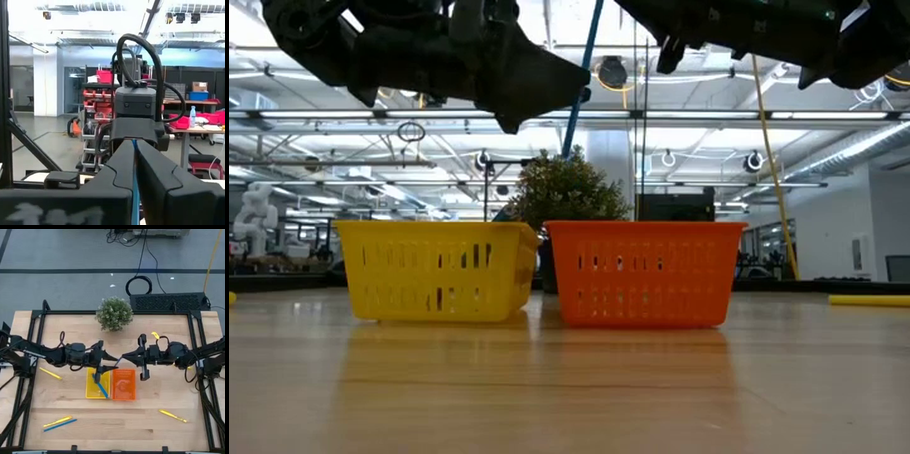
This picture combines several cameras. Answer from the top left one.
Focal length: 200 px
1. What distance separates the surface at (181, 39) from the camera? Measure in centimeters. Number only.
475
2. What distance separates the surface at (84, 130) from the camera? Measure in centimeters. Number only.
222
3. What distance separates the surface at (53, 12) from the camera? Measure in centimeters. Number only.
439
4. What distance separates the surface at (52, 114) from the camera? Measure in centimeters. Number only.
528
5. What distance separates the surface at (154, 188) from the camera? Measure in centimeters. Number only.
7
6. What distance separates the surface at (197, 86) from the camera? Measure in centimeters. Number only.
433
